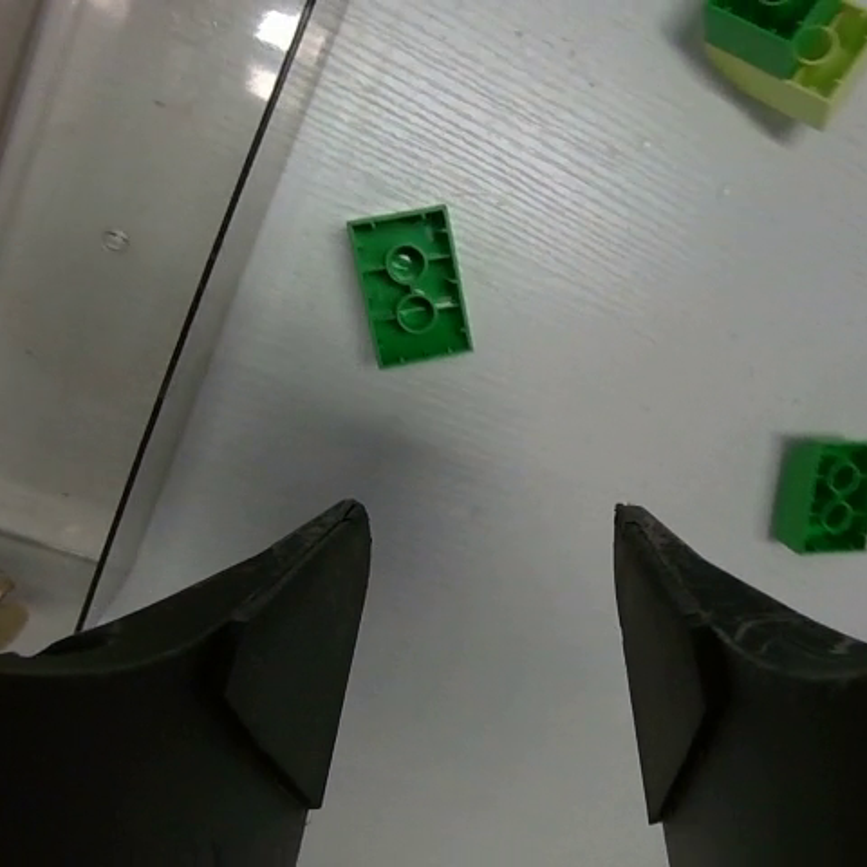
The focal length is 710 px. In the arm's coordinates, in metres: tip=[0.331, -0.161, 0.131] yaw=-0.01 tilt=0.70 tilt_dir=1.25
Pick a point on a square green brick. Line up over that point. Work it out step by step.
Square green brick: pixel (773, 35)
Going straight down, the gripper lands at: (421, 414)
Error right in the picture ≈ 0.106 m
Error up in the picture ≈ 0.123 m
Picture right, in the arm's axes = (cos(yaw), sin(yaw)) = (cos(-0.01), sin(-0.01)) = (1.000, -0.010)
Picture up, in the arm's axes = (-sin(yaw), cos(yaw)) = (0.010, 1.000)
Move = error right * picture right + error up * picture up = 0.106 * (1.000, -0.010) + 0.123 * (0.010, 1.000) = (0.107, 0.122) m
Target = tip + move = (0.331, -0.161) + (0.107, 0.122) = (0.438, -0.039) m
Length of the move = sqrt(0.107^2 + 0.122^2) = 0.162 m
Lined up before the move (within 0.02 m)? 0.162 >= 0.02, so no
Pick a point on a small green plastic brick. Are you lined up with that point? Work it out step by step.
Small green plastic brick: pixel (405, 251)
Going straight down, the gripper lands at: (421, 414)
Error right in the picture ≈ -0.006 m
Error up in the picture ≈ 0.058 m
Picture right, in the arm's axes = (cos(yaw), sin(yaw)) = (cos(-0.01), sin(-0.01)) = (1.000, -0.010)
Picture up, in the arm's axes = (-sin(yaw), cos(yaw)) = (0.010, 1.000)
Move = error right * picture right + error up * picture up = -0.006 * (1.000, -0.010) + 0.058 * (0.010, 1.000) = (-0.005, 0.058) m
Target = tip + move = (0.331, -0.161) + (-0.005, 0.058) = (0.326, -0.103) m
Length of the move = sqrt((-0.005)^2 + 0.058^2) = 0.058 m
Lined up (within 0.02 m)? 0.058 >= 0.02, so no
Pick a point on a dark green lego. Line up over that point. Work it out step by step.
Dark green lego: pixel (829, 477)
Going straight down, the gripper lands at: (421, 414)
Error right in the picture ≈ 0.156 m
Error up in the picture ≈ -0.026 m
Picture right, in the arm's axes = (cos(yaw), sin(yaw)) = (cos(-0.01), sin(-0.01)) = (1.000, -0.010)
Picture up, in the arm's axes = (-sin(yaw), cos(yaw)) = (0.010, 1.000)
Move = error right * picture right + error up * picture up = 0.156 * (1.000, -0.010) + (-0.026) * (0.010, 1.000) = (0.156, -0.028) m
Target = tip + move = (0.331, -0.161) + (0.156, -0.028) = (0.487, -0.189) m
Length of the move = sqrt(0.156^2 + (-0.028)^2) = 0.158 m
Lined up before the move (within 0.02 m)? 0.158 >= 0.02, so no
